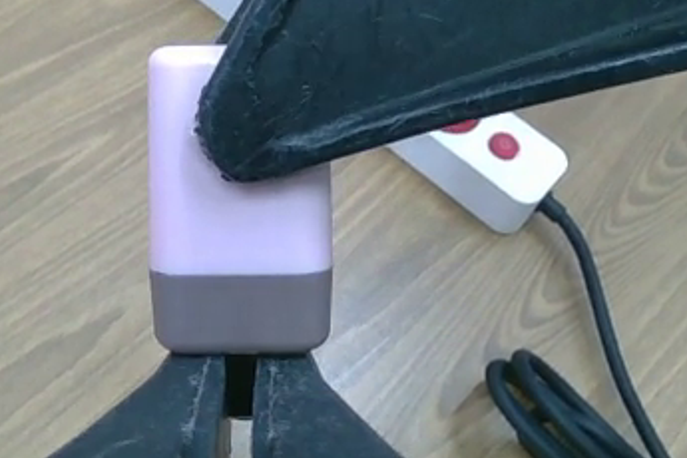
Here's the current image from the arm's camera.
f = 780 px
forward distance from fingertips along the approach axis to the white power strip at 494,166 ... 18.7 centimetres
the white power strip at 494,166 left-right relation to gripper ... right
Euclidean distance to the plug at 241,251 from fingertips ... 3.3 centimetres
